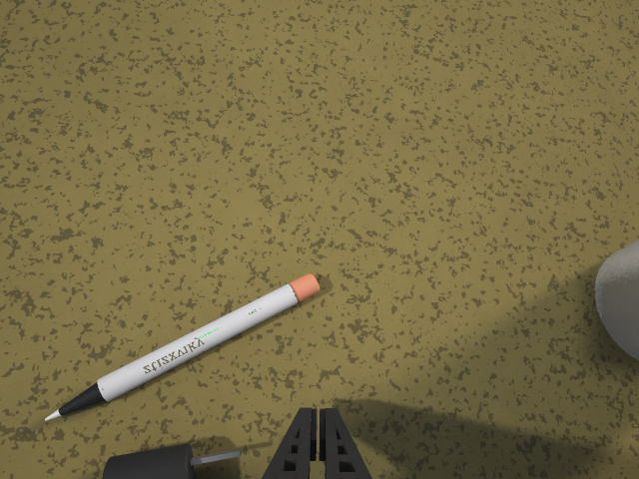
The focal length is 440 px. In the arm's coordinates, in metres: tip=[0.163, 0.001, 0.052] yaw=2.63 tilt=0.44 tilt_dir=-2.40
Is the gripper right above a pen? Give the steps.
Pen: pixel (191, 344)
Going straight down, the gripper lands at: (312, 415)
Error right in the image: about -0.042 m
Error up in the image: about 0.022 m
Image right, in the arm's axes = (cos(yaw), sin(yaw)) = (cos(2.63), sin(2.63)) = (-0.872, 0.490)
Image up, in the arm's axes = (-sin(yaw), cos(yaw)) = (-0.490, -0.872)
Move = error right * image right + error up * image up = -0.042 * (-0.872, 0.490) + 0.022 * (-0.490, -0.872) = (0.026, -0.040) m
New position = tip + move = (0.163, 0.001) + (0.026, -0.040) = (0.189, -0.039) m
Distance to move = sqrt(0.026^2 + (-0.040)^2) = 0.048 m
Lined up (within 0.02 m)? 0.048 >= 0.02, so no
